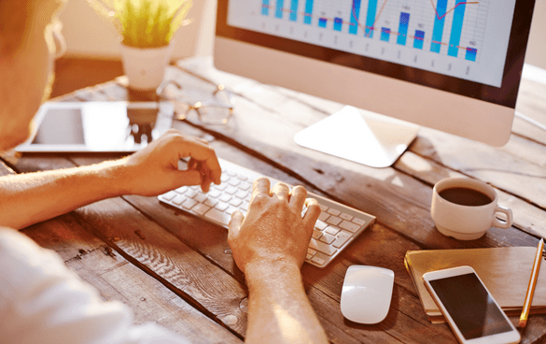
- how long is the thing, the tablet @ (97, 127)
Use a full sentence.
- Taking its longest dimension, the tablet @ (97, 127) measures about 9.3 in.
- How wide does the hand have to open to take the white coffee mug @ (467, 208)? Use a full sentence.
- The estimated width of the white coffee mug @ (467, 208) is 3.8 in.
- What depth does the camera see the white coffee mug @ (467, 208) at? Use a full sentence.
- The distance between the lens and the white coffee mug @ (467, 208) is 32.9 in.
